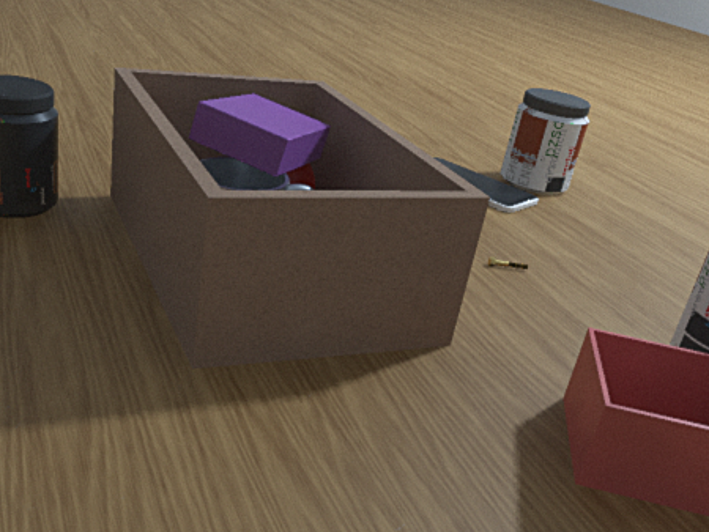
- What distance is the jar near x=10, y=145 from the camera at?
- 65.1 cm.
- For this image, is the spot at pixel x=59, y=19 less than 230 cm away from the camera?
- Yes.
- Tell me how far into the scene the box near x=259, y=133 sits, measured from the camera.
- 63.6 cm.
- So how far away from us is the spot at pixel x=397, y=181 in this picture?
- 65.4 cm.
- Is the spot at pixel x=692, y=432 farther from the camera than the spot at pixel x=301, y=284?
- No.
